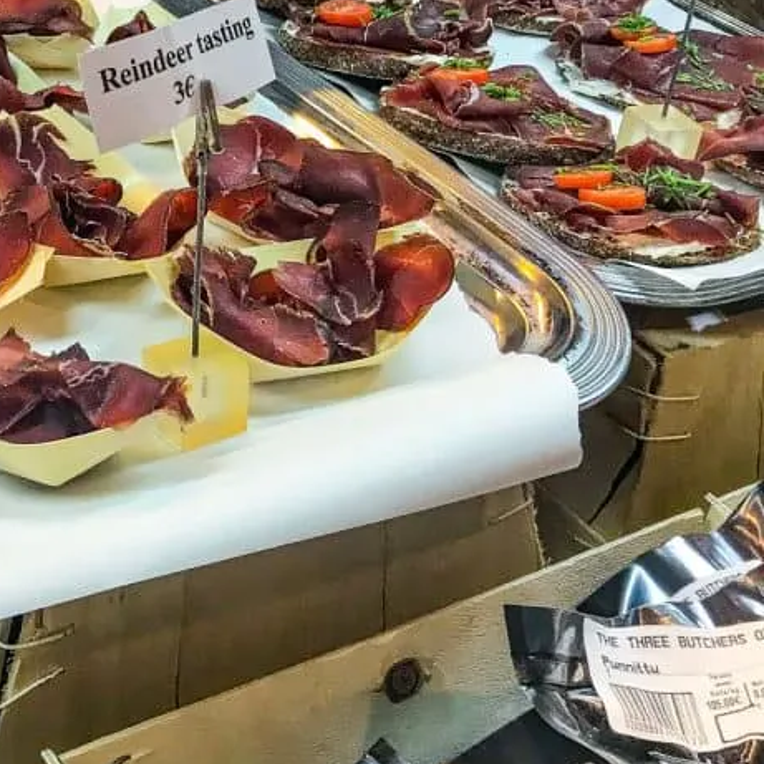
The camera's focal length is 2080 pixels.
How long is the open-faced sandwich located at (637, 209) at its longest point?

Tip to tip, the open-faced sandwich located at (637, 209) measures about 13.0 cm.

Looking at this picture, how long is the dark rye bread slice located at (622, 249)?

At its longest, the dark rye bread slice located at (622, 249) measures roughly 12.6 cm.

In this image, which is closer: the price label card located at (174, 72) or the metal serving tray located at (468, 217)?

Between the metal serving tray located at (468, 217) and the price label card located at (174, 72), the nearer to the camera turns out to be the price label card.

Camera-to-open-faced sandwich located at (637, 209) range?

The z-distance from the camera to the open-faced sandwich located at (637, 209) is 105.5 cm.

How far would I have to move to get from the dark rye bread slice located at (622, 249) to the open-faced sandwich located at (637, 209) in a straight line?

The actual distance between the dark rye bread slice located at (622, 249) and the open-faced sandwich located at (637, 209) is close to 4.8 cm.

